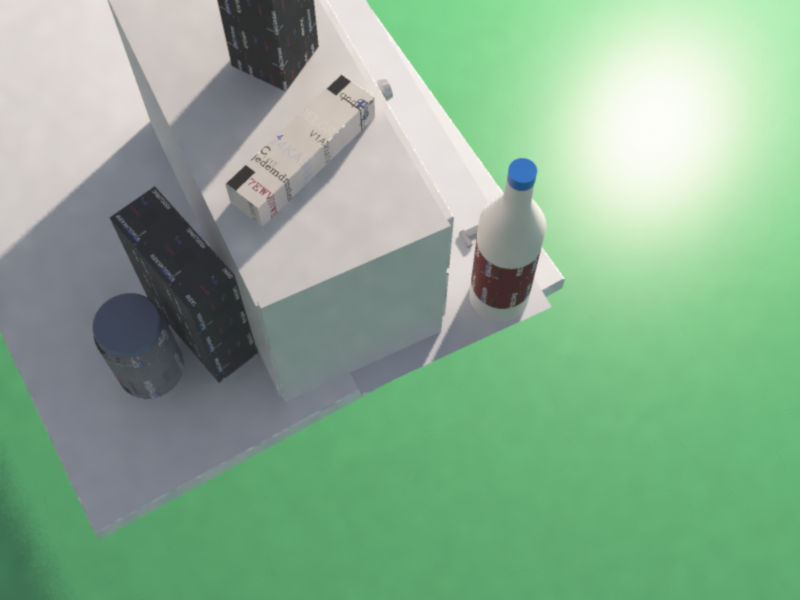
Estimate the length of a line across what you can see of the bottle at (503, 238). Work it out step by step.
True span ≈ 7.2 cm
Opposite edges: (477, 234), (541, 245)
Span in pixels = √((541 − 477)² + (245 − 234)²) = 65 px
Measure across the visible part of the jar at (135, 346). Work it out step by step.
True span ≈ 7.9 cm
Opposite edges: (106, 362), (170, 329)
Span in pixels = √((170 − 106)² + (362 − 329)²) = 72 px
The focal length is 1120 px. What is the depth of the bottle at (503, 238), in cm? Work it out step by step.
Distance = focal length × true span / span in pixels = 1120 × 7.2 / 65 = 124.1 cm
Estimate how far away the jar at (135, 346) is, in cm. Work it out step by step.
Distance = focal length × true span / span in pixels = 1120 × 7.9 / 72 = 122.9 cm
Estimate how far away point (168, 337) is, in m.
1.284
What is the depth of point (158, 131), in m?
1.446
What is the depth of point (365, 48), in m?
1.588
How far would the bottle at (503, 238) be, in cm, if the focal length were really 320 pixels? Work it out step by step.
Distance = focal length × true span / span in pixels = 320 × 7.2 / 65 = 35.4 cm
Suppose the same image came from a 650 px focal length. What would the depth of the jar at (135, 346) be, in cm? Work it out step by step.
Distance = focal length × true span / span in pixels = 650 × 7.9 / 72 = 71.3 cm
